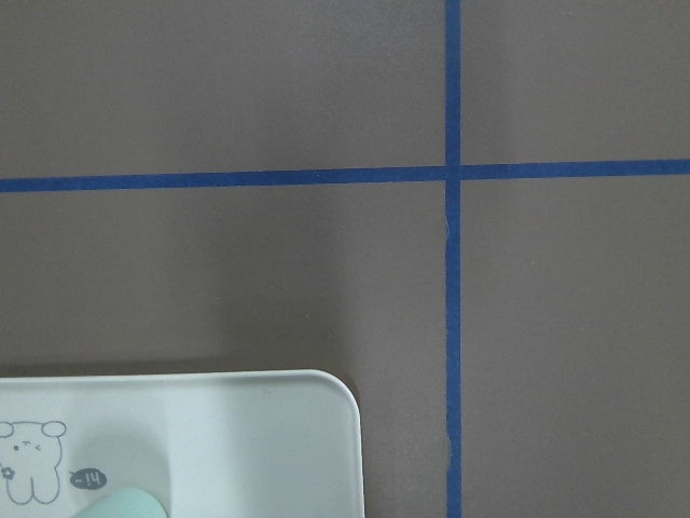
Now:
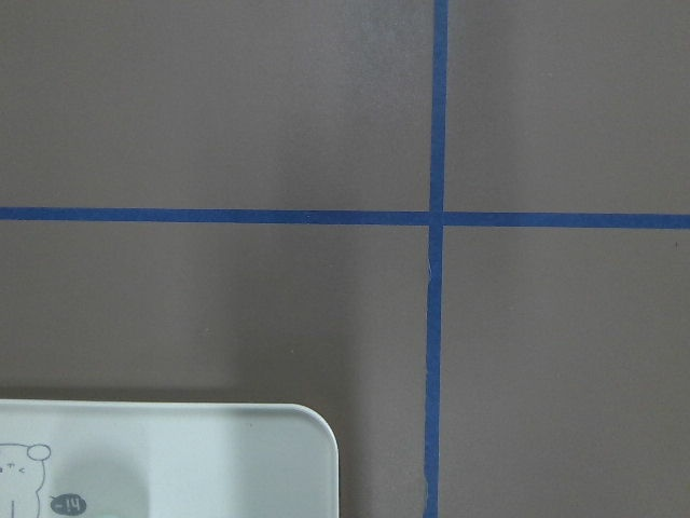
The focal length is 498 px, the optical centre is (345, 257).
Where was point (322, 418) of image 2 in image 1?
[341, 381]
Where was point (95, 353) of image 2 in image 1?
[103, 327]
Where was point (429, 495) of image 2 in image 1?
[452, 454]
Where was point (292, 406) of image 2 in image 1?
[309, 371]
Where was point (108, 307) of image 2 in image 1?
[113, 278]
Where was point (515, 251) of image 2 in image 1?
[536, 204]
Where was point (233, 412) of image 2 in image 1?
[249, 380]
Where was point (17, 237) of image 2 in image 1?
[12, 210]
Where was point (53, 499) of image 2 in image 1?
[72, 474]
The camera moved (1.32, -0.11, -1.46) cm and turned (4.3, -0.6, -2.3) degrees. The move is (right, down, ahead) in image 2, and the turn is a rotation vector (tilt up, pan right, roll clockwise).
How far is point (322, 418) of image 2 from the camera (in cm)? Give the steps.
In image 1: (341, 381)
Lens distortion: small
Without the rotation = (341, 381) rotated by (-4.3, 0.6, 2.3) degrees = (340, 421)
Parallax in x = 340 - 322 = 18 px
Pixels from centre = 340 - 345 = -5 px
Depth = (focal length · move right - pixels from centre · move ahead) / parallax = (498 · 1.32 - (-5) · (-1.46)) / 18 = (657.36 - 7.3) / 18 = 650.06 / 18 = 36.1 cm
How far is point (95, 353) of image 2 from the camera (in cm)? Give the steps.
In image 1: (103, 327)
Lens distortion: small
Without the rotation = (103, 327) rotated by (-4.3, 0.6, 2.3) degrees = (103, 355)
Parallax in x = 103 - 95 = 8 px, too small to triangulate
Depth ≈ 37.7 cm
